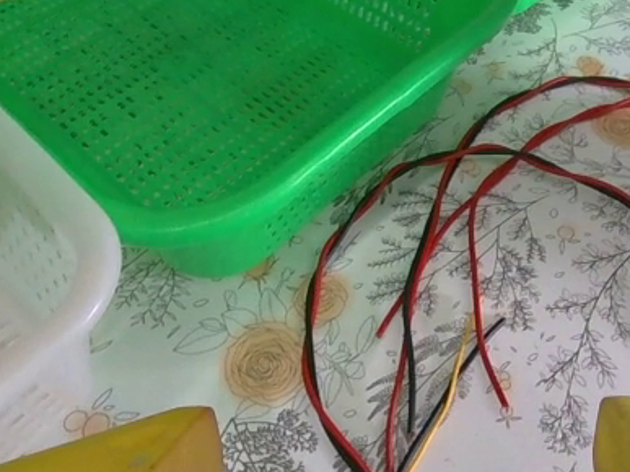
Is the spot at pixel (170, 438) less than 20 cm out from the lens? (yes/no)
yes

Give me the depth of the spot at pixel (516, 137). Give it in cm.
That's 38 cm.

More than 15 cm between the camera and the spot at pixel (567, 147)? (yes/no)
yes

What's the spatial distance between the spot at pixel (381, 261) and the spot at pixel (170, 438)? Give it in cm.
Somewhere around 26 cm.

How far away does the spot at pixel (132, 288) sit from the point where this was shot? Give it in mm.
334 mm.

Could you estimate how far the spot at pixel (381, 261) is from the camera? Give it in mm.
333 mm, roughly.

